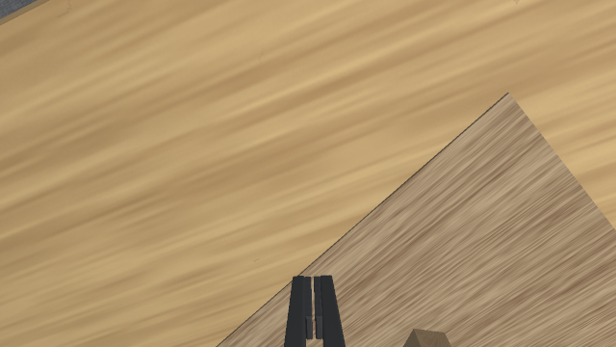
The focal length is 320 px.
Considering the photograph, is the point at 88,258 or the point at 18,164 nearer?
the point at 18,164

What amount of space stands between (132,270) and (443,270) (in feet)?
0.493

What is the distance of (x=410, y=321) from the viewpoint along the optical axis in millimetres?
176

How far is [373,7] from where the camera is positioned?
10.7 cm

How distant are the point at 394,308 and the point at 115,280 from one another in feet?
0.461

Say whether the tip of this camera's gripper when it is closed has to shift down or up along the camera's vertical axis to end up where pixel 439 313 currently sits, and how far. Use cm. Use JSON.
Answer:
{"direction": "down", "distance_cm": 3.8}

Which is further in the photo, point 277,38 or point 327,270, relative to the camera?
point 327,270

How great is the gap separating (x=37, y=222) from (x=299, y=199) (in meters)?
0.112

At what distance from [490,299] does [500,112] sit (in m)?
0.105

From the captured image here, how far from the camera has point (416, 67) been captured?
0.382ft

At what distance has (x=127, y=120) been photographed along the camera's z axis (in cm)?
11.9

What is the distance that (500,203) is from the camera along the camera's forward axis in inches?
5.68

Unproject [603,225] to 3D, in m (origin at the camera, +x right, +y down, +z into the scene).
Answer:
(0.141, 0.025, 0.153)

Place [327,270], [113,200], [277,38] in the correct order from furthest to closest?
[327,270] > [113,200] > [277,38]

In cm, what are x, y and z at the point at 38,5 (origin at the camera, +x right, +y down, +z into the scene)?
(-8.5, -5.3, 10.2)

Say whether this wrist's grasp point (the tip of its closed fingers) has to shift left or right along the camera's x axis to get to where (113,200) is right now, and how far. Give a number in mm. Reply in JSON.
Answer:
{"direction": "left", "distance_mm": 83}

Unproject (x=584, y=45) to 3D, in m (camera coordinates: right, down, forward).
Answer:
(0.100, -0.046, 0.116)

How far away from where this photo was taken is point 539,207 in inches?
5.76

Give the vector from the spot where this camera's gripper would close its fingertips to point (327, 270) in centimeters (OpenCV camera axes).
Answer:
(0.8, 0.9, 4.7)

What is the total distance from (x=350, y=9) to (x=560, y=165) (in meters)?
0.111

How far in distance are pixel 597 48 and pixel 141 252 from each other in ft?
0.657

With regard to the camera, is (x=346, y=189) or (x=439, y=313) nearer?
(x=346, y=189)

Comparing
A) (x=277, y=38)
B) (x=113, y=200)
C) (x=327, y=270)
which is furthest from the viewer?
(x=327, y=270)

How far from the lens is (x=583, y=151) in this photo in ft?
0.445

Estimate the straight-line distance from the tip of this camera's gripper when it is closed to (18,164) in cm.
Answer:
12.2

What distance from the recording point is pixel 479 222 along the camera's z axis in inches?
5.84

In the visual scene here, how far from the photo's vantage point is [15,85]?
0.111 m
